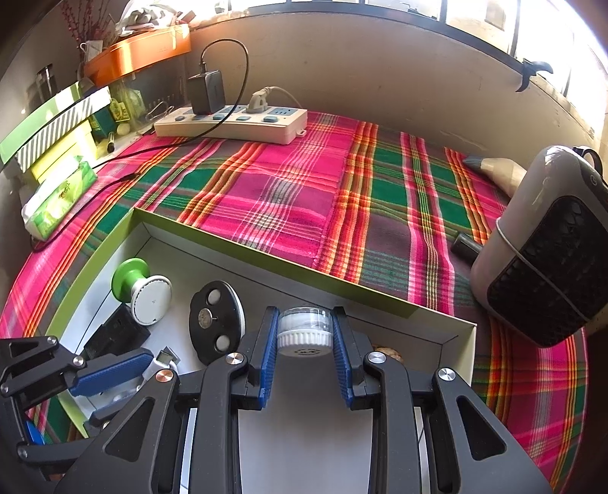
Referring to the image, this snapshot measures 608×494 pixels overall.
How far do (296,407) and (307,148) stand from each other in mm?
261

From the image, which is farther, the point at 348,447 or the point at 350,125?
the point at 350,125

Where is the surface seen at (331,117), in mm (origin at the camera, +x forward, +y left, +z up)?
(322, -45, 215)

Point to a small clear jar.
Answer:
(305, 331)

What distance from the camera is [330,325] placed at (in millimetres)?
104

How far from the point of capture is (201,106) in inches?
10.70

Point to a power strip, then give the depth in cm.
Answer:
[232,122], 26.1 cm

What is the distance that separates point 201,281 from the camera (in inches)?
5.75

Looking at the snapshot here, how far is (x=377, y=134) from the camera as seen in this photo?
0.974 ft

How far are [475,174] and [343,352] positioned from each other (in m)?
0.330

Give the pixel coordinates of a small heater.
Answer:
[543,247]

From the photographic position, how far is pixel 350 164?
0.791 ft

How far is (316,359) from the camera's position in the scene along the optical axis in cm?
12.0

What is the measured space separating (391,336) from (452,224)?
0.138 metres

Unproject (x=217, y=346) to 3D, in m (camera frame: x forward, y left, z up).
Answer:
(0.107, 0.043, -0.047)

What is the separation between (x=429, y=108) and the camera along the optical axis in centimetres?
31.0

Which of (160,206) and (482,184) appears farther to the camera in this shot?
(482,184)

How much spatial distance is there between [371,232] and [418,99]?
1.053 feet

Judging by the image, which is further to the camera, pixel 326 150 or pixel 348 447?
pixel 326 150

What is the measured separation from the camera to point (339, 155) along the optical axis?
250 millimetres
